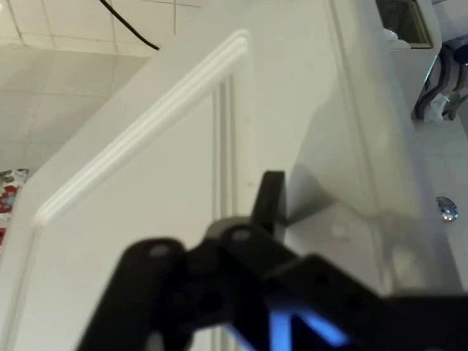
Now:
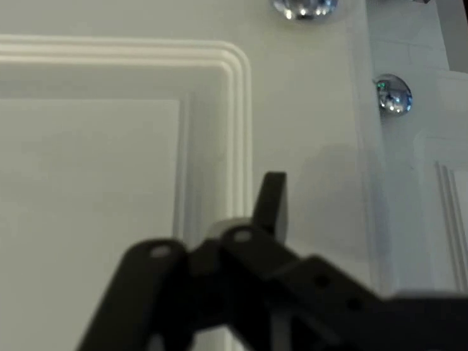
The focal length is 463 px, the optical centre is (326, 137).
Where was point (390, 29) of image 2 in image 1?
[427, 146]
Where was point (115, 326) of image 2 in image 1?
on the gripper
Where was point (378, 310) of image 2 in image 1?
on the gripper
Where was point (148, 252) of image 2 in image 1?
on the gripper
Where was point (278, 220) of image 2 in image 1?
on the gripper
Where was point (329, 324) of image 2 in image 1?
on the gripper
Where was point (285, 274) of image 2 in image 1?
on the gripper
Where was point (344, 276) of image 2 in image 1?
on the gripper
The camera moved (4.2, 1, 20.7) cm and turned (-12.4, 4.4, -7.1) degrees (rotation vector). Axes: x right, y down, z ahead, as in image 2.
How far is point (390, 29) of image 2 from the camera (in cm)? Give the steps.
In image 1: (427, 146)
Lens distortion: small
Without the rotation = (427, 146) rotated by (12.4, -4.4, 7.1) degrees = (396, 56)
Parallax in y = 56 - 29 = 27 px
Pixels from centre = 56 - 137 = -81 px
Depth = (focal length × move down - pixels from centre × move ahead) / parallax = (463 × 1 - (-81) × 20.7) / 27 = (463 - (-1676.7)) / 27 = 2139.7 / 27 = 79.2 cm
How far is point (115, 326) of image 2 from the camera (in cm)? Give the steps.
In image 1: it moves with the camera, so can't triangulate
Depth by eye ≈ 8.5 cm
